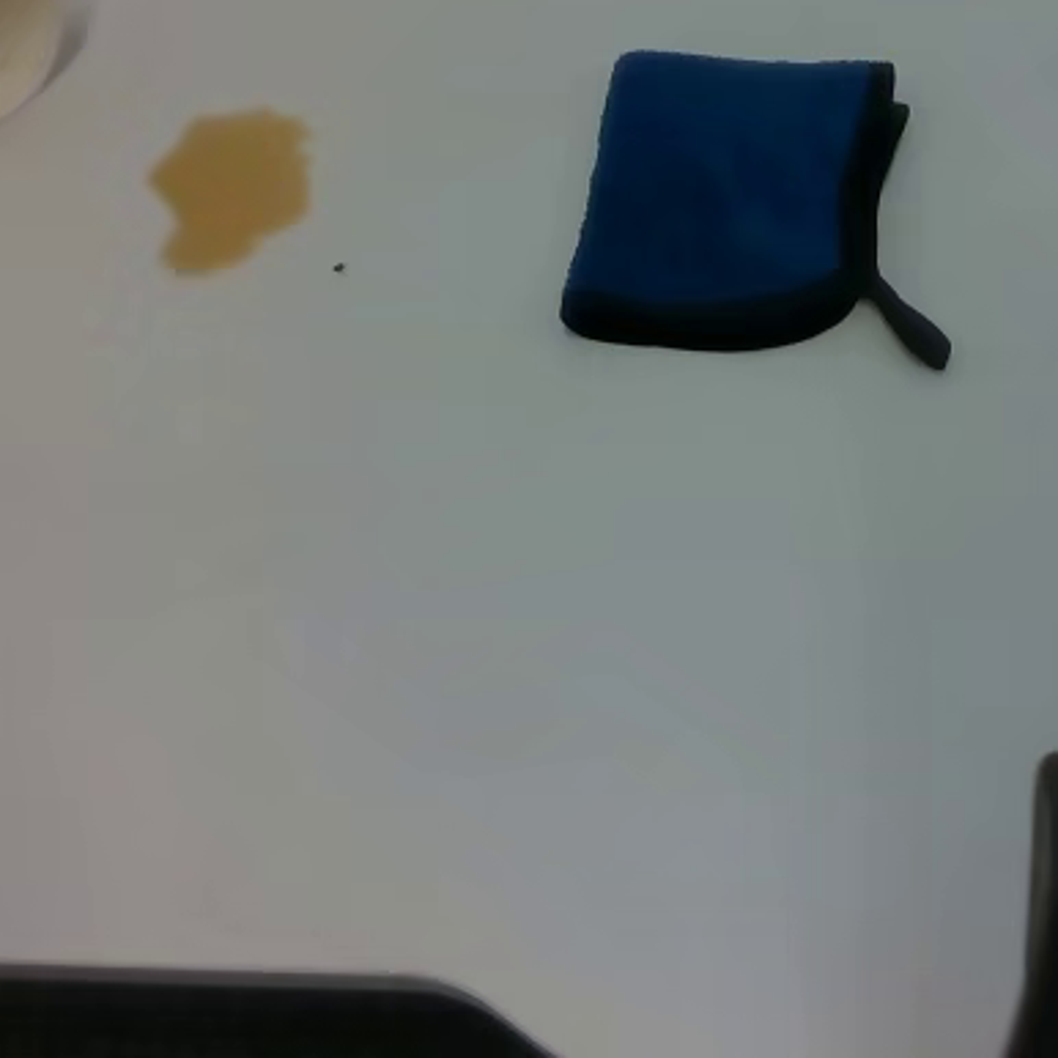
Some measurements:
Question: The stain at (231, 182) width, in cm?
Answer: about 5.2 cm

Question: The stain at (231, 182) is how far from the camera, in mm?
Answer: about 613 mm

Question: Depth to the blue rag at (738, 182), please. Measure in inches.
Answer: about 23.2 in

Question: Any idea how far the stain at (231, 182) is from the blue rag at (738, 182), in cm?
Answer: about 18.7 cm

